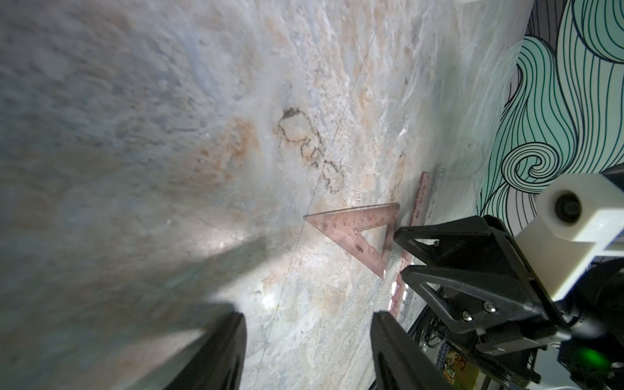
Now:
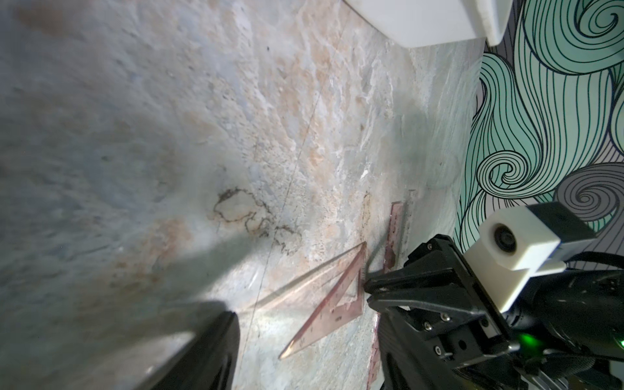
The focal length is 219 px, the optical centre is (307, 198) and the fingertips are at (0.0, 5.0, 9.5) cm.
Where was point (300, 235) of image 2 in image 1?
[342, 176]
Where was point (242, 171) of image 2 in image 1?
[304, 93]
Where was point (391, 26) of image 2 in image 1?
out of view
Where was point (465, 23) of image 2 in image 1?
out of view
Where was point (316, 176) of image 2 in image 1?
[362, 120]
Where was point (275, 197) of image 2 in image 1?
[327, 129]
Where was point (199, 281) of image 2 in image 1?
[260, 191]
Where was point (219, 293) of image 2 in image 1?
[274, 209]
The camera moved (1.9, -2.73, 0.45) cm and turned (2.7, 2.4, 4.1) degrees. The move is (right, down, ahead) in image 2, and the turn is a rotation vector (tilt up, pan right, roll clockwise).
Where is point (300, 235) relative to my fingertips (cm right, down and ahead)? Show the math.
Match in image 1: (342, 176)
Lens distortion: small, but non-square pixels can throw off triangulation
Depth by eye ≈ 12.6 cm
Right of the camera = (x − centre x) × depth ÷ focal length = (300 − 307) × 12.6 ÷ 219 = -0.4 cm
Down from the camera = (y − centre y) × depth ÷ focal length = (235 − 198) × 12.6 ÷ 219 = 2.1 cm
From the fingertips = (right, down, depth) − fingertips = (-0.4, 2.1, 12.6) − (0.0, 5.0, 9.5) = (-0.4, -2.9, 3.1) cm
Would closing now pinch that exact spot? no
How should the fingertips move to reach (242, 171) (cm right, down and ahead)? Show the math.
Match in image 1: (304, 93)
Lens distortion: small
Corrected for the turn = (304, 93) rotated by (-2.7, -2.4, -4.1) degrees = (288, 106)
Parallax in y = 106 − 171 = -65 px
Pixels from centre = 106 − 198 = -92 px
Depth = (focal length × move down − pixels from centre × move ahead) ÷ parallax = (219 × (-2.73) − (-92) × 0.45) ÷ (-65) = (-597.87 − (-41.4)) ÷ (-65) = -556.47 ÷ (-65) = 8.6 cm
Right of the camera = (x − centre x) × depth ÷ focal length = (242 − 307) × 8.6 ÷ 219 = -2.6 cm
Down from the camera = (y − centre y) × depth ÷ focal length = (171 − 198) × 8.6 ÷ 219 = -1.1 cm
From the fingertips = (right, down, depth) − fingertips = (-2.6, -1.1, 8.6) − (0.0, 5.0, 9.5) = (-2.6, -6.1, -0.9) cm
Would closing now pinch that exact spot? no
